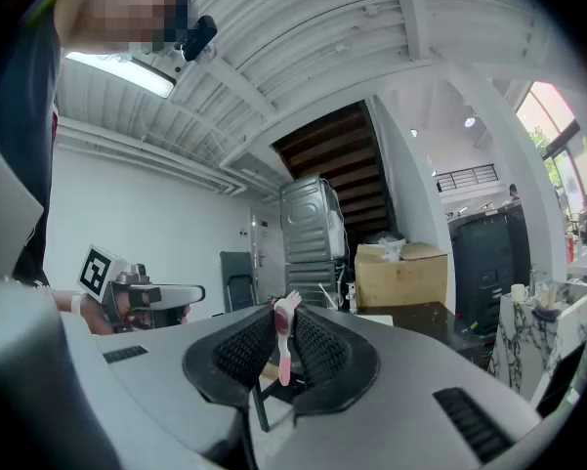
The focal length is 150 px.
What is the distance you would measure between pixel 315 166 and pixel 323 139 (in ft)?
1.388

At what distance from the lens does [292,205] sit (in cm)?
145.8

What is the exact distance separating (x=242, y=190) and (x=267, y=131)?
1261 millimetres

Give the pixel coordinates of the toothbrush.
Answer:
(285, 337)

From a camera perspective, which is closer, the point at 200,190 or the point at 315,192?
the point at 315,192

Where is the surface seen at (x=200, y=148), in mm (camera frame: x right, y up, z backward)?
(-1370, 1276, -1757)

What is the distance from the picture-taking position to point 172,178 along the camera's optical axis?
1.795 m

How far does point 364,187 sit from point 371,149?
1.925 ft

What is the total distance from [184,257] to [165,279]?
15.86 inches

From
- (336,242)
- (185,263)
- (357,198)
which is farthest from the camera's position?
(357,198)

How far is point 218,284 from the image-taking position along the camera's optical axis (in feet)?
6.985

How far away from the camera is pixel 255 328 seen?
85mm

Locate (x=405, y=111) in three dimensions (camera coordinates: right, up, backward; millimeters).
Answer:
(1107, 1189, -965)

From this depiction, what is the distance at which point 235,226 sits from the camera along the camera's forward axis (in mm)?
2687

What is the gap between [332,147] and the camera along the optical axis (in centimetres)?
171.3

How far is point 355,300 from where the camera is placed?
31.32 inches

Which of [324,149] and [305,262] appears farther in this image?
[324,149]

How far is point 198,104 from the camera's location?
1114 mm
